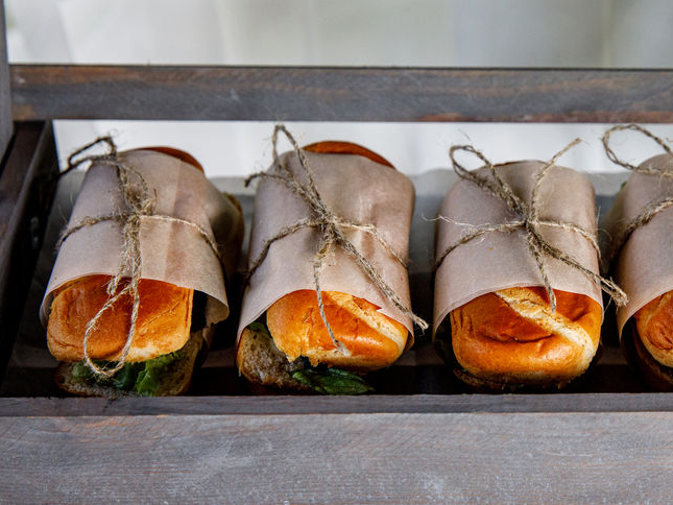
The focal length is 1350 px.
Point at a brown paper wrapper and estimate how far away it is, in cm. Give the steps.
Position in the image: (154, 234)
Opposite edges: (65, 240), (240, 221)
Span in the image = √((240 − 65)² + (240 − 221)²) = 176 px
Actual span ≈ 8.5 cm
Depth = focal length × actual span ÷ span in the image = 1350 × 8.5 ÷ 176 = 65.2 cm
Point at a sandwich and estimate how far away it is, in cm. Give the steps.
Position in the image: (160, 299)
Opposite edges: (95, 395), (195, 160)
Span in the image = √((195 − 95)² + (395 − 160)²) = 255 px
Actual span ≈ 12.0 cm
Depth = focal length × actual span ÷ span in the image = 1350 × 12.0 ÷ 255 = 63.5 cm
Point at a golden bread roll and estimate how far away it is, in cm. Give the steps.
Position in the image: (310, 327)
Opposite edges: (295, 387), (387, 162)
Span in the image = √((387 − 295)² + (387 − 162)²) = 243 px
Actual span ≈ 11.2 cm
Depth = focal length × actual span ÷ span in the image = 1350 × 11.2 ÷ 243 = 62.2 cm
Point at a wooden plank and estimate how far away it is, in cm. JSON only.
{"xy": [419, 97], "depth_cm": 70.1}
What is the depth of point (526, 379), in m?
0.62
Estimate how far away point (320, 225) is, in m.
0.64
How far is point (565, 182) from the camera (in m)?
0.68
